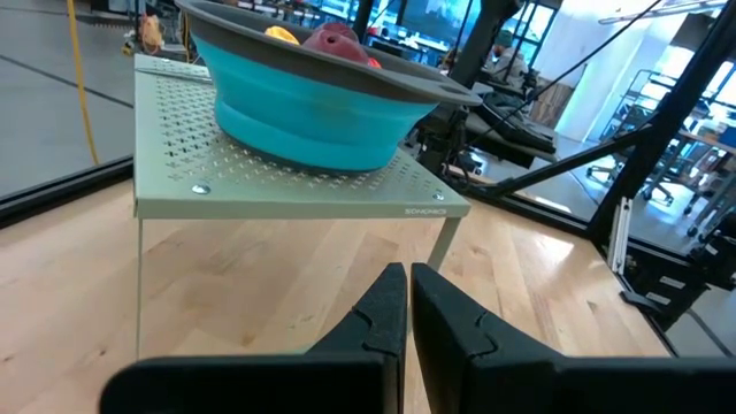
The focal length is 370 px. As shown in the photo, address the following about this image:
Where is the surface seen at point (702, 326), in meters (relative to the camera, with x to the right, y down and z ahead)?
(2.363, 0.822, 2.628)

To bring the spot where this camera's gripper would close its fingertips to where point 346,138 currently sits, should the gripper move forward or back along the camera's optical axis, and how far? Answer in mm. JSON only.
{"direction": "forward", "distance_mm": 123}

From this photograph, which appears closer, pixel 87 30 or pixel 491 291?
pixel 491 291

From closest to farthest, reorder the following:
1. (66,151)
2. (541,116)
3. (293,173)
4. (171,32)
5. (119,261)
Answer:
(293,173), (119,261), (66,151), (171,32), (541,116)

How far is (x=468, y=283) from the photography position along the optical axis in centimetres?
48.3

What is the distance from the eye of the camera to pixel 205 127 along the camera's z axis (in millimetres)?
277

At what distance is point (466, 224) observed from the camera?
0.647 meters

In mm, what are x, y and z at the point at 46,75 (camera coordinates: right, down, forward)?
(-2534, -1060, 2881)

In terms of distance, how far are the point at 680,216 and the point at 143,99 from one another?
512.4 centimetres

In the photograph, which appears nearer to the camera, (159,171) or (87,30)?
(159,171)

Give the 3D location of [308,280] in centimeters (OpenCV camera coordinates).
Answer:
(-6.6, 7.4, 39.8)

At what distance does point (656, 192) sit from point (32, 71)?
6.362 metres

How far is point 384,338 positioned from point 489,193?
75.5cm

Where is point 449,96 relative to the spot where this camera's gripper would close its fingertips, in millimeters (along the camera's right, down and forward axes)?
(32, -81, 91)

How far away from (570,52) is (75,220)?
4.960 m

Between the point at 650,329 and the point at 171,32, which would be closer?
the point at 650,329

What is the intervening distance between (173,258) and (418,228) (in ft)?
1.130

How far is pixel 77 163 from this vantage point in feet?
6.645

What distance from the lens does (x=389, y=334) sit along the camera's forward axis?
0.065 m

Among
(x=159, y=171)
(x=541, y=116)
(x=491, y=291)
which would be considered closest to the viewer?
(x=159, y=171)

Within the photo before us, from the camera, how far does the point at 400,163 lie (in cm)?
33.2

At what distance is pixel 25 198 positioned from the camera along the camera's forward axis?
356mm

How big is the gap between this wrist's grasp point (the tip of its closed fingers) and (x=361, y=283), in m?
0.315

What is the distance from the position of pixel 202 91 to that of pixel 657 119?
74.6cm

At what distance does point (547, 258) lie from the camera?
2.055ft

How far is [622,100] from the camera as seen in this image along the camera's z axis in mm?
4330

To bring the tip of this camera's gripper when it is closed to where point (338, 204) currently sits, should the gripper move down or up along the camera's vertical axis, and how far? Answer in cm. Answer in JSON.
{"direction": "up", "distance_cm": 2.3}
